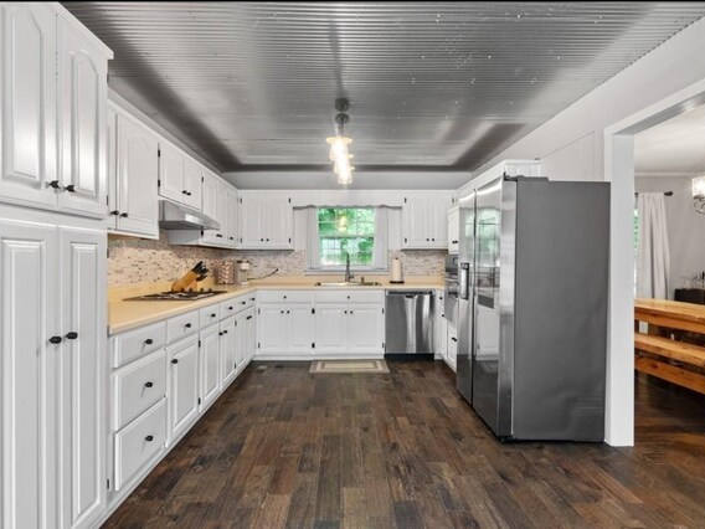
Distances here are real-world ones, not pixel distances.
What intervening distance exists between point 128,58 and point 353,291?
3.28 metres

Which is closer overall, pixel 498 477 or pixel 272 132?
pixel 498 477

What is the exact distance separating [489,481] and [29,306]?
2313 mm

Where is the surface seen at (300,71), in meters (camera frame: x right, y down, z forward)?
(-0.34, -1.26, 2.79)

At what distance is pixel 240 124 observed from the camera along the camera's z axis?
3.87 m

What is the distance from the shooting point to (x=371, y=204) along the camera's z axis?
5.61 m

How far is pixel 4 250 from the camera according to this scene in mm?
1309

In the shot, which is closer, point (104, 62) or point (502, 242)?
point (104, 62)

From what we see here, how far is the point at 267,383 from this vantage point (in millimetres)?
4203

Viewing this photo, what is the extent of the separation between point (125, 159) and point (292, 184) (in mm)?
3342

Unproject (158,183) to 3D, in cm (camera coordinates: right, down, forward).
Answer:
(-141, -59, 307)

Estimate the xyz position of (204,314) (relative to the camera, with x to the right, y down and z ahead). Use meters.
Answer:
(-1.10, 0.37, 3.14)

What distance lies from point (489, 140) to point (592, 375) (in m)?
2.58

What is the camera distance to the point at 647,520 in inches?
79.7

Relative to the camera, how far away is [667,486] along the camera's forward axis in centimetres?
234

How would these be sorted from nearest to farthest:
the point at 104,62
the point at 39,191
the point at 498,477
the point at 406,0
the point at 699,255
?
the point at 406,0
the point at 39,191
the point at 104,62
the point at 498,477
the point at 699,255

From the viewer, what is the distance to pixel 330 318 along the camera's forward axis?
511cm

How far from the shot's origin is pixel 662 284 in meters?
6.16

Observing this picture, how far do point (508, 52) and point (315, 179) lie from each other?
3530 mm

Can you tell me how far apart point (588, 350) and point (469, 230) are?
4.09 ft

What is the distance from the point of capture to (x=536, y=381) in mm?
2837

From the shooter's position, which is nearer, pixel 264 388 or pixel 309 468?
pixel 309 468

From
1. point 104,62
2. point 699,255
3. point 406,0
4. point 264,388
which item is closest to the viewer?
point 406,0
